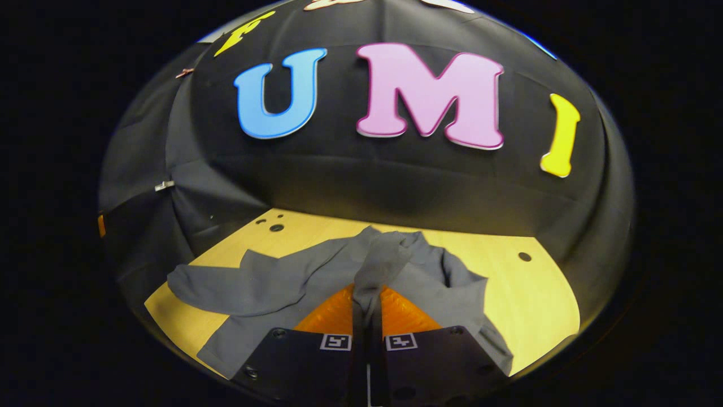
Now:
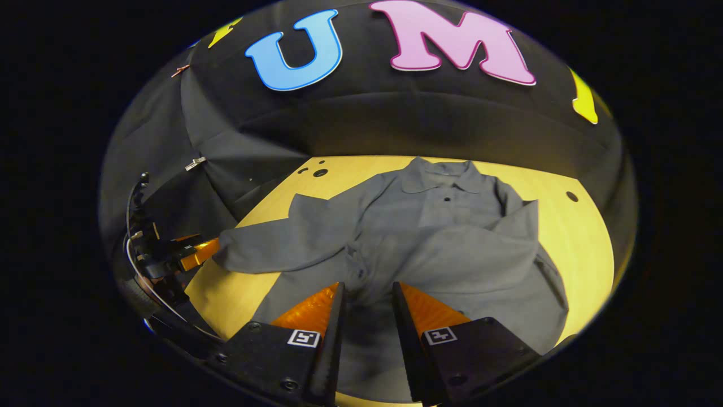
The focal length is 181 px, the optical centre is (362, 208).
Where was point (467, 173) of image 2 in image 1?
[415, 245]
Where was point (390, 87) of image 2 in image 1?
[350, 152]
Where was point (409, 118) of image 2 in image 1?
[366, 186]
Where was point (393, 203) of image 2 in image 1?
[338, 269]
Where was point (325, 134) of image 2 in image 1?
[286, 189]
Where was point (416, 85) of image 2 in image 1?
[376, 152]
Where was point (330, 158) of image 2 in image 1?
[289, 213]
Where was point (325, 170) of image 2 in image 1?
[281, 226]
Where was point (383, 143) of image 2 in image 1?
[338, 206]
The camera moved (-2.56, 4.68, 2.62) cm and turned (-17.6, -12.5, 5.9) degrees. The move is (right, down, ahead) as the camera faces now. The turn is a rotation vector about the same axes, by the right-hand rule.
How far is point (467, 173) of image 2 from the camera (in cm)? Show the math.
Match in image 1: (415, 245)
Lens distortion: too large to triangulate
Estimated depth ≈ 42.0 cm
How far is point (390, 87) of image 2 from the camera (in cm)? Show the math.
Match in image 1: (350, 152)
Lens distortion: too large to triangulate
Estimated depth ≈ 35.0 cm
